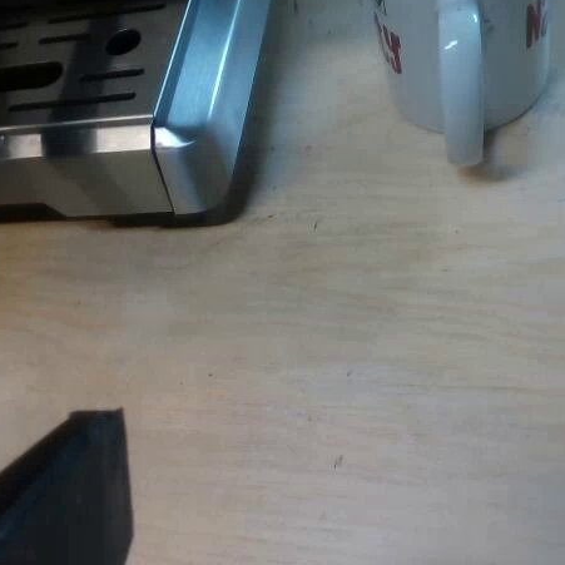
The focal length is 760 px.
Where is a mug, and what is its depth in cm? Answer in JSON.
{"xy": [465, 39], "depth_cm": 29.6}
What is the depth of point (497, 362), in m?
0.303
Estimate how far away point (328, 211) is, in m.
0.365
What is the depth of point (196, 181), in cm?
34.9
